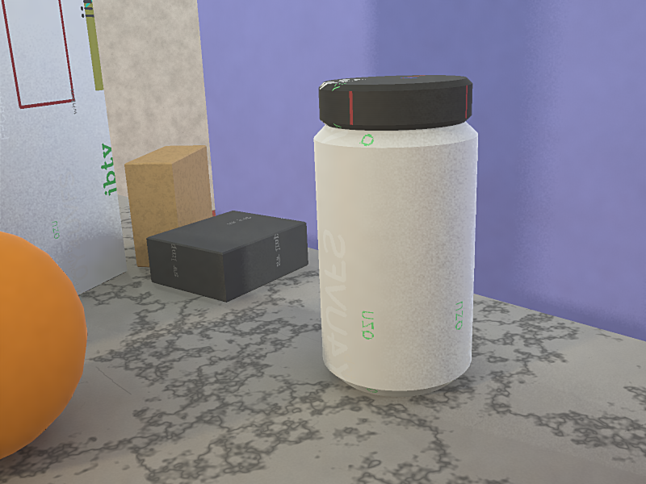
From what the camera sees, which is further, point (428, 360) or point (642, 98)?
point (642, 98)

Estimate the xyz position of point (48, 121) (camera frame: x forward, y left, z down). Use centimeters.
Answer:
(33.6, 13.9, -6.1)

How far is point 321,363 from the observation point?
0.915 feet

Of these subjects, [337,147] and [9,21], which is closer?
[337,147]

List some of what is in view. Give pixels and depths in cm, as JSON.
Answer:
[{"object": "box", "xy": [166, 193], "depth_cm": 39.3}]

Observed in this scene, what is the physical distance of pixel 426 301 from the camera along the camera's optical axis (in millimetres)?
234

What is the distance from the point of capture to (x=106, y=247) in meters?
0.383

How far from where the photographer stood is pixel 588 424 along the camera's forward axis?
0.228 metres

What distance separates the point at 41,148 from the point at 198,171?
0.383 feet

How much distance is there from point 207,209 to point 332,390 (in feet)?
0.747

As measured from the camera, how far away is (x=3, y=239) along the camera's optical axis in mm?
213

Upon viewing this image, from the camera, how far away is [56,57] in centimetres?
33.8

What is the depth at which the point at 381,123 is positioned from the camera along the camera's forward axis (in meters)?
0.218

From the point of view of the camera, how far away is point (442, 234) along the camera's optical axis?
229 mm

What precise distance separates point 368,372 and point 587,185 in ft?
0.933

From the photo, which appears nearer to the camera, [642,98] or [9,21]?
[9,21]

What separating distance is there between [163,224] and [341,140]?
20.2 centimetres

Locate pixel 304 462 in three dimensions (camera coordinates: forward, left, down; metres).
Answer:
(0.214, 0.006, 0.071)
